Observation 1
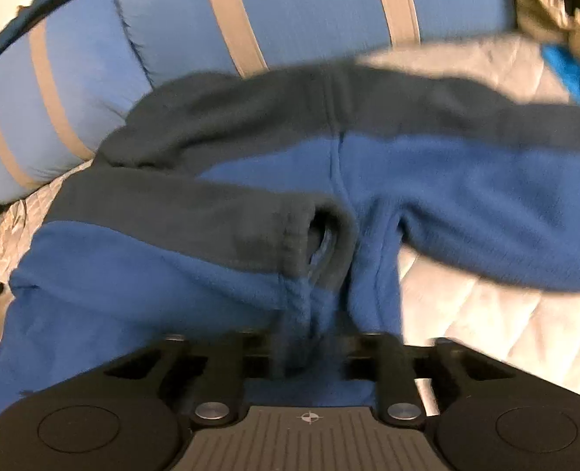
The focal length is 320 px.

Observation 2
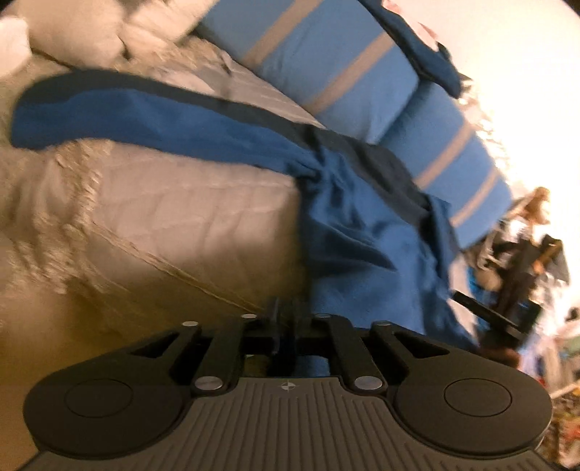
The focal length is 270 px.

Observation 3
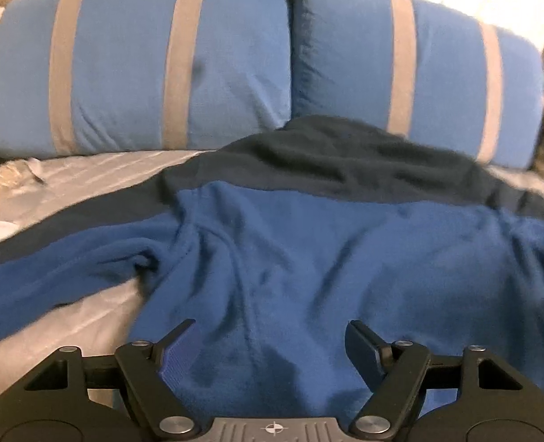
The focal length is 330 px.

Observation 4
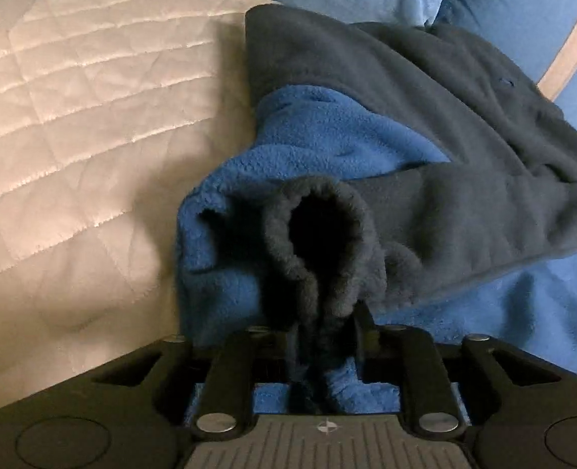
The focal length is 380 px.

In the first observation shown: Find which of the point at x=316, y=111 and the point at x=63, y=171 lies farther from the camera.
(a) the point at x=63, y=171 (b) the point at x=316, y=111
(a)
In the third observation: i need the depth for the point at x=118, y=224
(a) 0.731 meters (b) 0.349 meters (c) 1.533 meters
(b)
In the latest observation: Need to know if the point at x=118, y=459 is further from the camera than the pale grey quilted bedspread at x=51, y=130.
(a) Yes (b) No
(b)
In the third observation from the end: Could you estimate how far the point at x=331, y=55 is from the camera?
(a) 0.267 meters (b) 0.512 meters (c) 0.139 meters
(b)
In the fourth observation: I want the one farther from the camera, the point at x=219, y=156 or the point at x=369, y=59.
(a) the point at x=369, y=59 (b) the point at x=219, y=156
(a)
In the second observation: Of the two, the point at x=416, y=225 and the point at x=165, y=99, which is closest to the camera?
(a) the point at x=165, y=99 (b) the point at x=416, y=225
(a)
